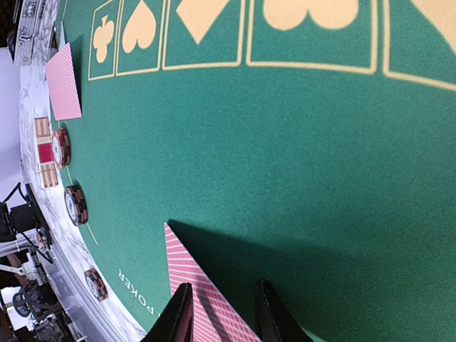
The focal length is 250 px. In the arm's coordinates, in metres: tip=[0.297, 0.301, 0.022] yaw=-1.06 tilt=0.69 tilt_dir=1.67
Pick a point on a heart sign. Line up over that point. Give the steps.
Heart sign: at (141, 25)
Going straight down, the gripper lands at: (224, 293)
Error right in the picture ~ -0.059 m
Error up in the picture ~ 0.122 m
Picture right, in the arm's axes = (cos(yaw), sin(yaw)) = (cos(-1.06), sin(-1.06)) = (0.489, -0.872)
Picture up, in the arm's axes = (-sin(yaw), cos(yaw)) = (0.872, 0.489)
Move = error right * picture right + error up * picture up = -0.059 * (0.489, -0.872) + 0.122 * (0.872, 0.489) = (0.078, 0.111) m
New position = tip + move = (0.297, 0.301) + (0.078, 0.111) = (0.375, 0.412) m
Distance to move = sqrt(0.078**2 + 0.111**2) = 0.136 m
Lined up already (within 0.02 m)? 0.136 >= 0.02, so no
